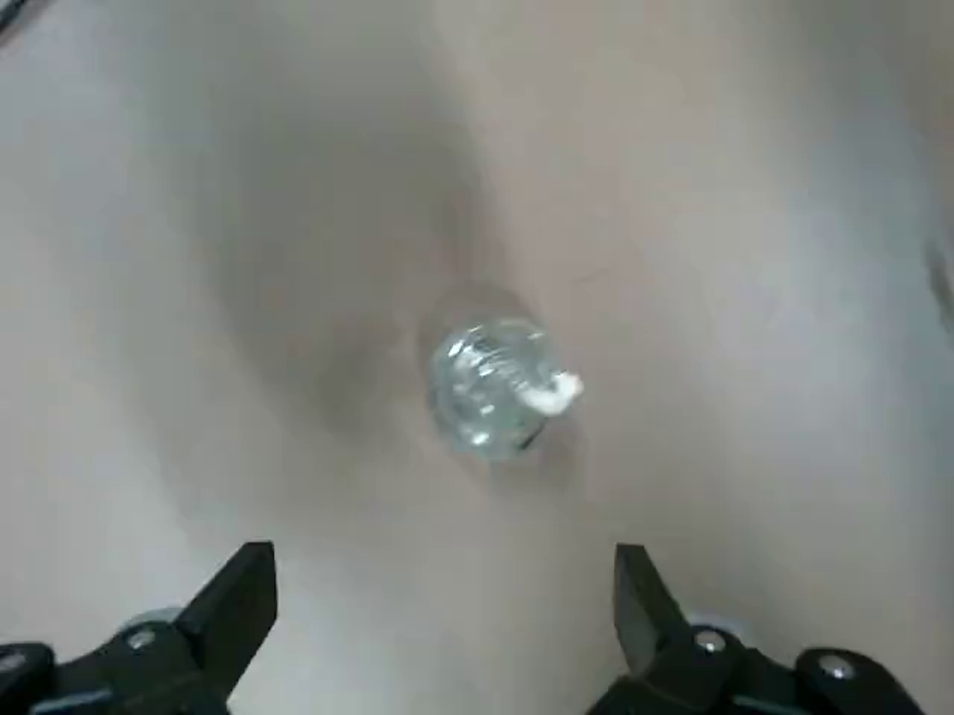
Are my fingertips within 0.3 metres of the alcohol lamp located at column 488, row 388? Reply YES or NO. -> YES
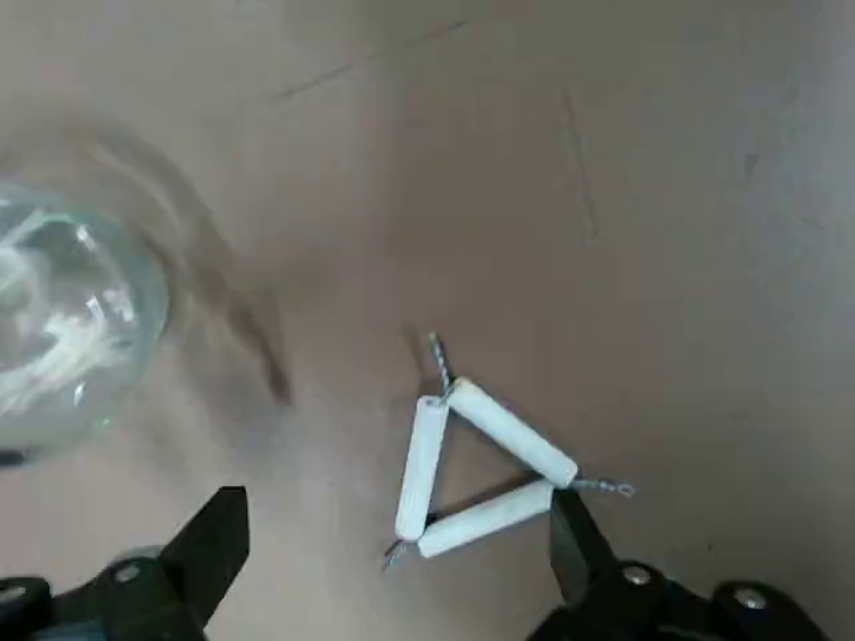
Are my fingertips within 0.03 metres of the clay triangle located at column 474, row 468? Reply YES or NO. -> NO
